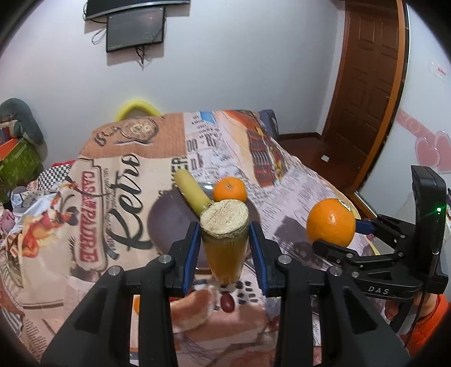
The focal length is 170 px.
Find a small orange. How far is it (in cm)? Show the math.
Location: (230, 187)
Opposite edges: (213, 188), (245, 189)
Apparent size = √((245 - 213)² + (189 - 188)²) = 32 px
True size ≈ 5.8 cm
Depth = focal length · true size / apparent size = 170 · 5.8 / 32 = 30.8 cm
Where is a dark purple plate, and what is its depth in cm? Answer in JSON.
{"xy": [171, 216], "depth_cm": 29.7}
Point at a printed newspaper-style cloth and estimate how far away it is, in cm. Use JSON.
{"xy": [93, 226], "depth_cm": 25.6}
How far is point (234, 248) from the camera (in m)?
0.11
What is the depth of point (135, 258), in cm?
22.6
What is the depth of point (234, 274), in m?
0.15
